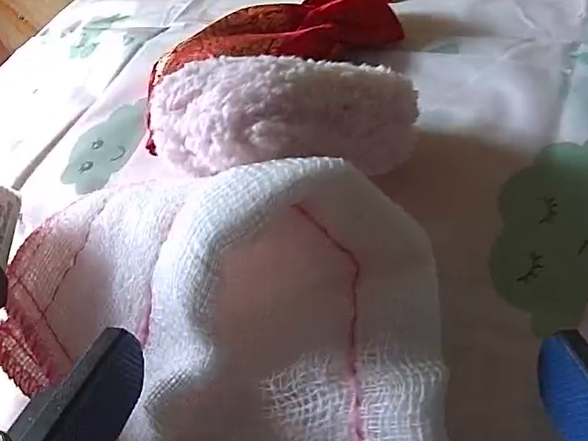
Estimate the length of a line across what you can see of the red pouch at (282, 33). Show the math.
Actual span: about 10.5 cm
Endpoints: (162, 60), (392, 9)
Span in the image = sqrt((392 - 162)^2 + (60 - 9)^2) = 236 px
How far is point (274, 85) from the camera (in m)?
0.132
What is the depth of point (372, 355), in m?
0.108
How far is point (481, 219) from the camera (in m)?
0.156
